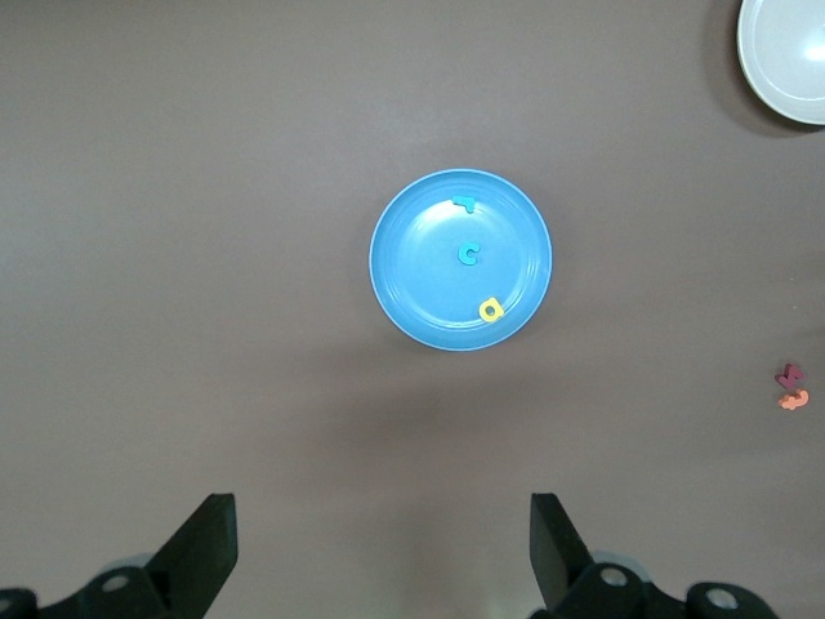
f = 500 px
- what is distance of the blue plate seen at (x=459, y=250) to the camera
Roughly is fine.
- 56 centimeters
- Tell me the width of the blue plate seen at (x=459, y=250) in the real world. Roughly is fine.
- 20 centimeters
